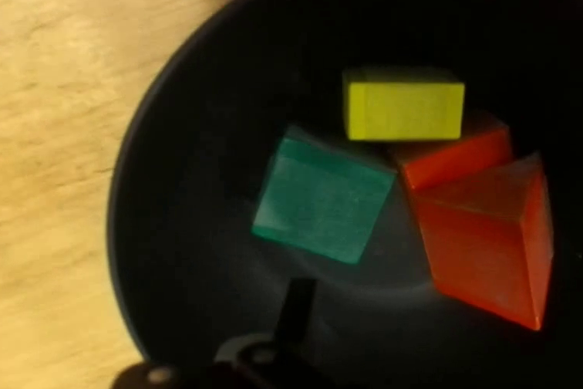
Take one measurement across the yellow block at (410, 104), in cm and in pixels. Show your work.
Real size: about 3.7 cm
Edges: (345, 104), (463, 104)
Size in pixels = 463 - 345 = 118 px
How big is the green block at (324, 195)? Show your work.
Real size: about 3.9 cm
Edges: (267, 178), (379, 212)
Size in pixels = sqrt((379 - 267)^2 + (212 - 178)^2) = 117 px
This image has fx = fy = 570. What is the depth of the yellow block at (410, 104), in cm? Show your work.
Depth = focal length * real size / size in pixels = 570 * 3.7 / 118 = 17.9 cm
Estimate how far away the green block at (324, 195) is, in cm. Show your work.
Depth = focal length * real size / size in pixels = 570 * 3.9 / 117 = 19.0 cm
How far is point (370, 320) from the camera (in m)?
0.236
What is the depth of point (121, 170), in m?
0.144
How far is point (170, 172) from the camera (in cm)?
17.0
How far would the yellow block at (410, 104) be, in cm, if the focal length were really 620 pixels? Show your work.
Depth = focal length * real size / size in pixels = 620 * 3.7 / 118 = 19.4 cm
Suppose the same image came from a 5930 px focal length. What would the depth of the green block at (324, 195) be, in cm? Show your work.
Depth = focal length * real size / size in pixels = 5930 * 3.9 / 117 = 197.7 cm
